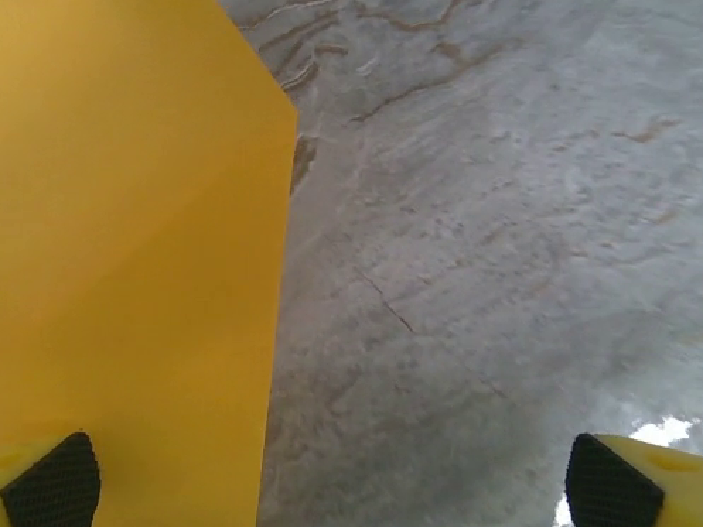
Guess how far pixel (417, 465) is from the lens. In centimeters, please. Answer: Roughly 13.0 centimeters.
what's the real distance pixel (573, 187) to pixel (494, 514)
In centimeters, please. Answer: Approximately 8.0 centimeters.
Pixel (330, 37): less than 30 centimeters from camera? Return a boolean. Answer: true
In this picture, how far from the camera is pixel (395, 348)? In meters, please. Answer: Estimated at 0.134 meters.
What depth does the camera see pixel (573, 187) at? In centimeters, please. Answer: That's 13.9 centimeters.
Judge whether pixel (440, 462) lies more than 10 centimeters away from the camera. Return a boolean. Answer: true
